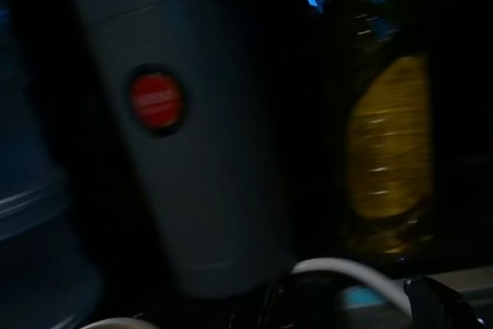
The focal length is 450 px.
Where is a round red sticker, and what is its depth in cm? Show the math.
Pixel: (155, 93)
Edge pixels: (149, 72), (165, 131)
Apparent size = √((165 − 149)² + (131 − 72)²) = 61 px
True size ≈ 3.7 cm
Depth = focal length × true size / apparent size = 450 × 3.7 / 61 = 27.3 cm
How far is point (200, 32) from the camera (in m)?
0.281
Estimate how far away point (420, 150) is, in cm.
37.4
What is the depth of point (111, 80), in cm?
29.3
